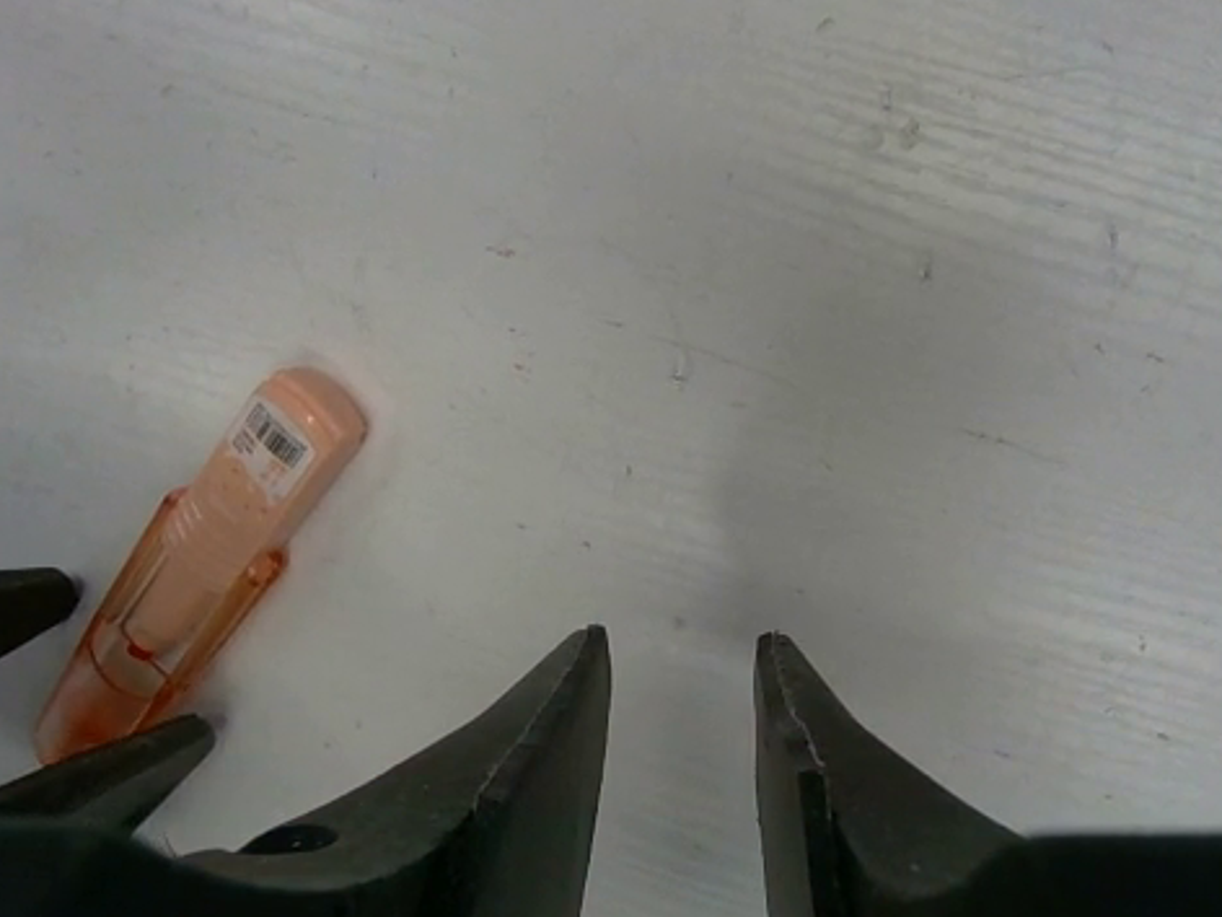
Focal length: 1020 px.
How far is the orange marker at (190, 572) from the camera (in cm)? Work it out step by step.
Actual size ≈ 2.6 cm
Opposite edges: (142, 537), (244, 613)
Size in pixels = √((244 − 142)² + (613 − 537)²) = 127 px
Depth = focal length × actual size ÷ size in pixels = 1020 × 2.6 ÷ 127 = 20.9 cm
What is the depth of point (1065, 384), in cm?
17.4
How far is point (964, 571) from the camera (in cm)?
18.6
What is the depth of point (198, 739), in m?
0.22
